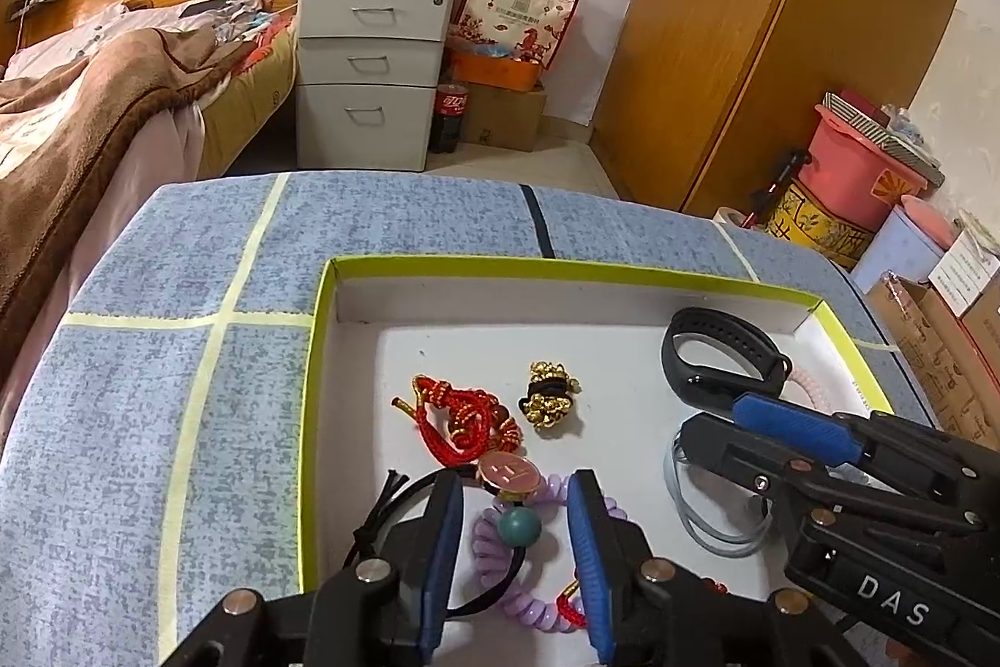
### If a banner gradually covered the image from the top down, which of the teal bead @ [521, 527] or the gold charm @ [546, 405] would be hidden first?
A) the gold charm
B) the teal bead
A

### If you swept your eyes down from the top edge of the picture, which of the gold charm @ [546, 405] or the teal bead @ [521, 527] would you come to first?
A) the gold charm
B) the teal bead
A

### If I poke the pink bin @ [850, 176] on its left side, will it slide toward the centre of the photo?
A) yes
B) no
B

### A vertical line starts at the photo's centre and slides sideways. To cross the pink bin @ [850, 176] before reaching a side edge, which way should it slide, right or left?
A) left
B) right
B

